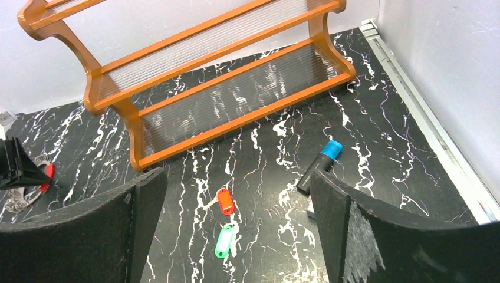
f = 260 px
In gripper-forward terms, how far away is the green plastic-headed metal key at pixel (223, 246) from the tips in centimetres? Approx. 5.0 cm
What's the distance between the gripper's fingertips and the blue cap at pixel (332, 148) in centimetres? Approx. 31.9 cm
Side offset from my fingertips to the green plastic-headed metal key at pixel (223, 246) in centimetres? Left by 3.4 cm
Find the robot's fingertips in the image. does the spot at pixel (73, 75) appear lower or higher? Higher
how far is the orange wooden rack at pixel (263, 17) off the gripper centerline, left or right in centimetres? Right by 3.9 cm
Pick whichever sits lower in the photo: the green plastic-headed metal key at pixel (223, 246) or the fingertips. The green plastic-headed metal key at pixel (223, 246)
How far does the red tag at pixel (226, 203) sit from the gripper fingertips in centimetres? Approx. 30.2 cm
